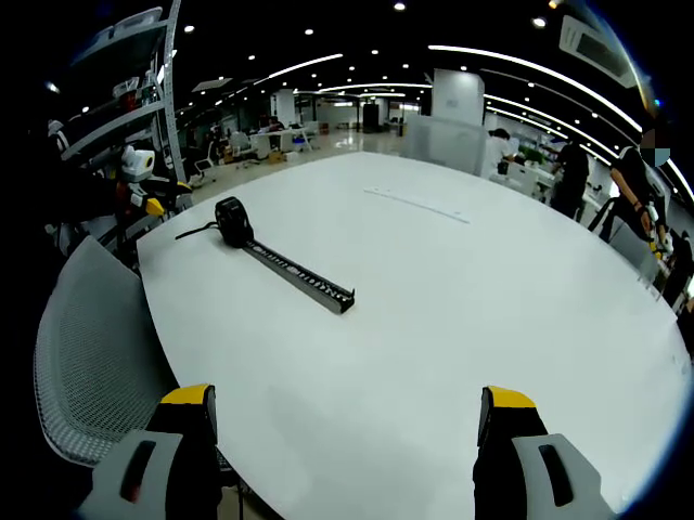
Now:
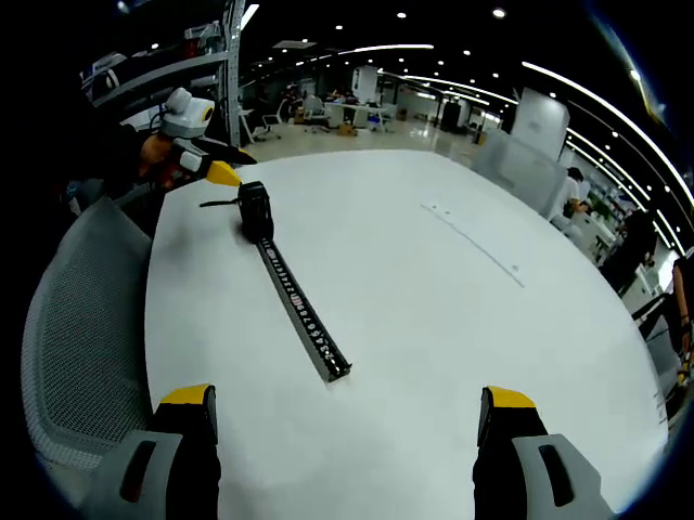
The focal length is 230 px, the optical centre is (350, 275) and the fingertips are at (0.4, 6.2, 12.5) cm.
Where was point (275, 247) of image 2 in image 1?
[260, 243]
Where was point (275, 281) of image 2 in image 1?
[270, 265]
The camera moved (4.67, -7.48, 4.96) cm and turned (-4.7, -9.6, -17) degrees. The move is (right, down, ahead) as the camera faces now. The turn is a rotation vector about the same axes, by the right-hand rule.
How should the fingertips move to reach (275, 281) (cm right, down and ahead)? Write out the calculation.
Same point in image 1: (270, 265)
Lens distortion: small
Without the rotation = (270, 265) rotated by (4.7, 9.6, 17) degrees = (319, 230)
Disparity in y = 230 - 281 = -51 px
Pixels from centre = 230 - 275 = -45 px
Depth = (focal length * move down - pixels from centre * move ahead) / disparity = (230 * (-7.48) - (-45) * 4.96) / (-51) = (-1720.4 - (-223.2)) / (-51) = -1497.2 / (-51) = 29.4 cm
Right of the camera: about -9.8 cm
Down from the camera: about 0.8 cm
From the fingertips = (right, down, depth) - fingertips = (-9.8, 0.8, 29.4) - (0.4, 6.2, 12.5) = (-10.2, -5.4, 16.9) cm
Between the fingers? no
